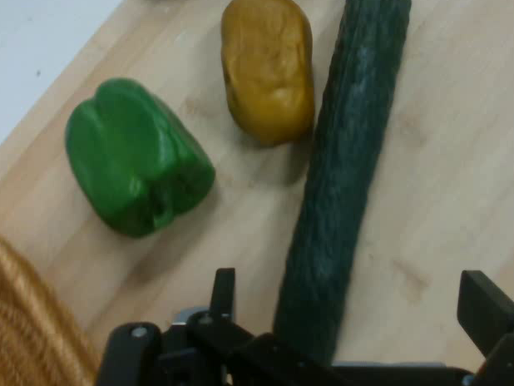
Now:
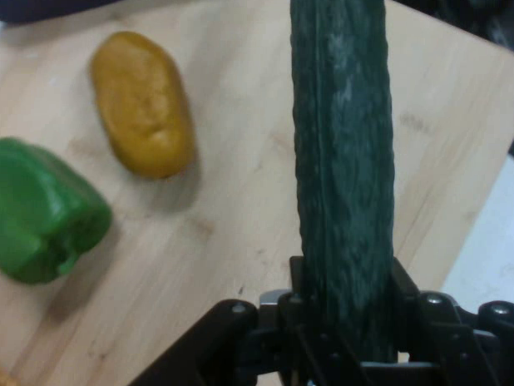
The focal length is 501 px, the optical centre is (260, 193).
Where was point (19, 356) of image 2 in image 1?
[97, 308]
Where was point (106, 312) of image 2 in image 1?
[191, 279]
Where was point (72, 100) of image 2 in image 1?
[195, 58]
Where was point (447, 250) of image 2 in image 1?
out of view
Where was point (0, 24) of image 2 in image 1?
out of view
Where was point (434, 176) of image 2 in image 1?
out of view
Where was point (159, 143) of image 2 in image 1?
[280, 102]
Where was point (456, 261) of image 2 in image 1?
out of view
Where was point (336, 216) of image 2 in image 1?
moved
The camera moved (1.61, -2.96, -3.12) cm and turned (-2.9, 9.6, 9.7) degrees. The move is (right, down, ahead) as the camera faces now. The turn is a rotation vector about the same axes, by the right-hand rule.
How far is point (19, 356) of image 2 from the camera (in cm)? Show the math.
Same point in image 1: (97, 308)
Lens distortion: small
Without the rotation = (97, 308) rotated by (2.9, -9.6, -9.7) degrees = (23, 323)
Disparity in y = 323 - 356 = -33 px
Pixels from centre = 323 - 193 = 130 px
Depth = (focal length · move down - pixels from centre · move ahead) / disparity = (501 · (-2.96) - 130 · (-3.12)) / (-33) = (-1482.96 - (-405.6)) / (-33) = -1077.36 / (-33) = 32.6 cm
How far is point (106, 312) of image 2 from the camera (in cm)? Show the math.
Same point in image 1: (191, 279)
Lens distortion: small
Without the rotation = (191, 279) rotated by (2.9, -9.6, -9.7) degrees = (118, 274)
Disparity in y = 274 - 312 = -38 px
Pixels from centre = 274 - 193 = 81 px
Depth = (focal length · move down - pixels from centre · move ahead) / disparity = (501 · (-2.96) - 81 · (-3.12)) / (-38) = (-1482.96 - (-252.72)) / (-38) = -1230.24 / (-38) = 32.4 cm
